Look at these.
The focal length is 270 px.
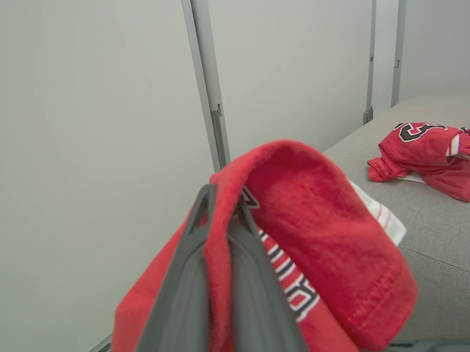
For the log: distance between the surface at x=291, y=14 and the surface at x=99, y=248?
Roughly 0.885 meters.
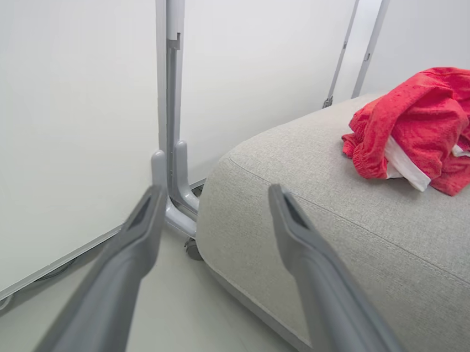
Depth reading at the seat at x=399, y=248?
Roughly 0.313 meters.
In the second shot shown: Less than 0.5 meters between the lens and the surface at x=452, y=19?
No.
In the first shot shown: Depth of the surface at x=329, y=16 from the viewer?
Roughly 1.037 meters.
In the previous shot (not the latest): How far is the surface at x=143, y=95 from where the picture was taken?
Roughly 0.576 meters.
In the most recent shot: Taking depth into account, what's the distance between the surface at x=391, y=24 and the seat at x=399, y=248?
Roughly 1.275 meters.
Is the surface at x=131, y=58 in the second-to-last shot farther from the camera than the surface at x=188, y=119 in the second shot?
No.
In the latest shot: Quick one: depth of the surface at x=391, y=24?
Roughly 1.201 meters.
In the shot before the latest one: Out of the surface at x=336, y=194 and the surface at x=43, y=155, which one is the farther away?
The surface at x=43, y=155.
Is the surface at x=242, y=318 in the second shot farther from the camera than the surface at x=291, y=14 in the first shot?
No.
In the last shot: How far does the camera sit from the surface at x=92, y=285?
Roughly 0.065 meters.
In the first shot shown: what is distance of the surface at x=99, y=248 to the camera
Roughly 0.570 meters.
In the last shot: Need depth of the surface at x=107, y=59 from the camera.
Roughly 0.468 meters.
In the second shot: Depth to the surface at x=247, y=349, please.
Roughly 0.515 meters.
